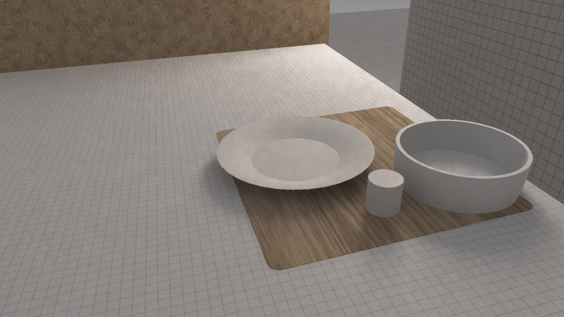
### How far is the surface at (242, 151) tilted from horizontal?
Roughly 22°

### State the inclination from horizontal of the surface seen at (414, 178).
Roughly 88°

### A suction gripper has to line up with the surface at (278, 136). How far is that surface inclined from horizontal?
Roughly 21°

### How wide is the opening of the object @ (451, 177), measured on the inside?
Roughly 14.0 centimeters

